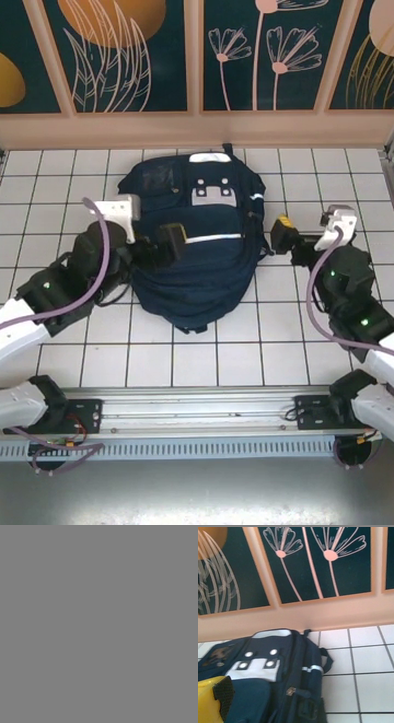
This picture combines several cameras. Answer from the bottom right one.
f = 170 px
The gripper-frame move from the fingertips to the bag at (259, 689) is 90 mm left, 159 mm down and 139 mm forward.
